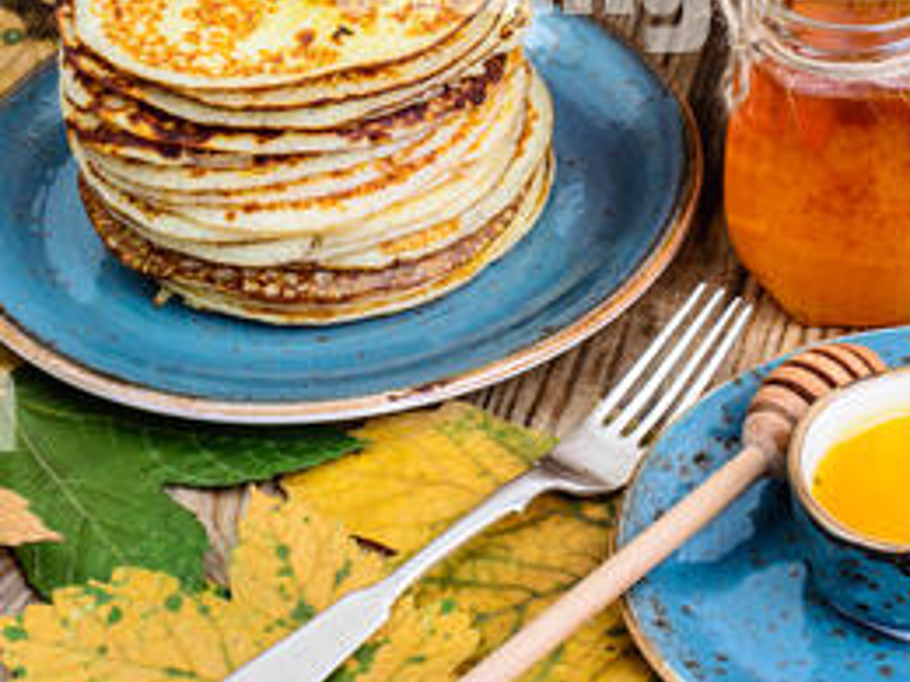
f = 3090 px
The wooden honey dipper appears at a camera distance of 28.8 in.
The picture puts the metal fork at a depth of 30.7 in.
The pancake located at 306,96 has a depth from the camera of 31.4 in.
